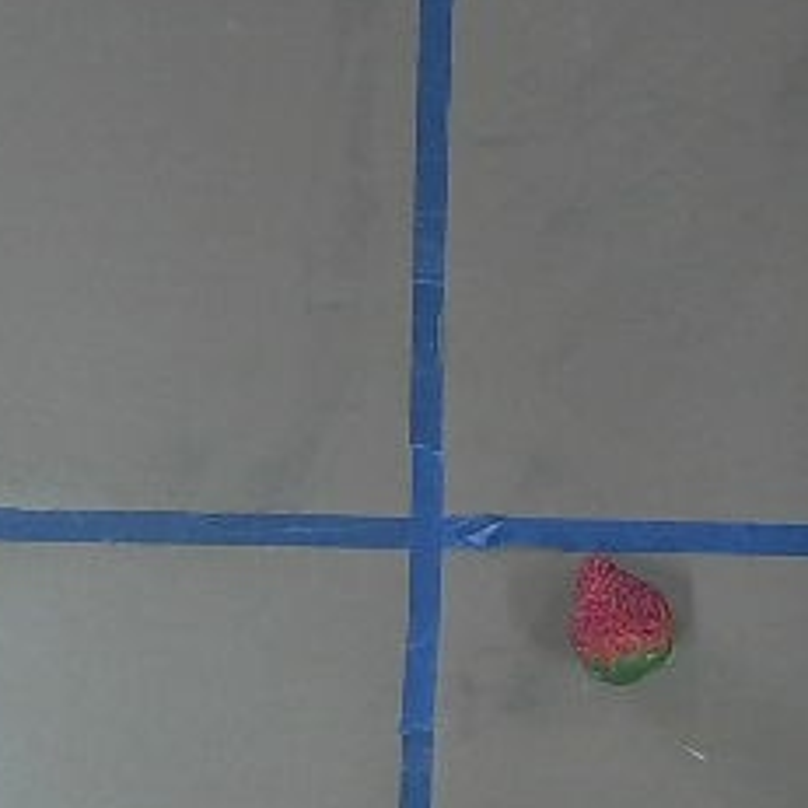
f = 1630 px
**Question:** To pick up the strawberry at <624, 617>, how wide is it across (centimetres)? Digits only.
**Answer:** 3.0

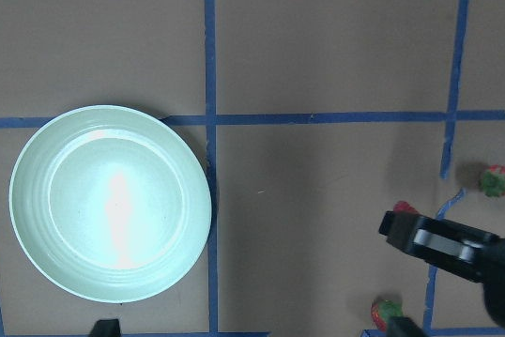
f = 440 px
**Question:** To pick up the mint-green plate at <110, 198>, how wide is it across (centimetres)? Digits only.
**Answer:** 19.5

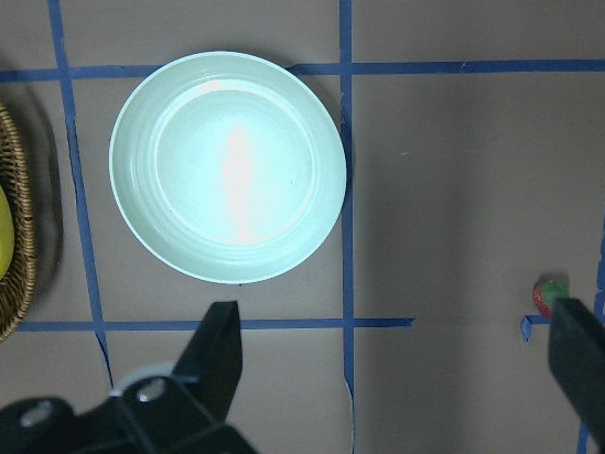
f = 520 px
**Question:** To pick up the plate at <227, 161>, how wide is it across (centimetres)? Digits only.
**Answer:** 19.7

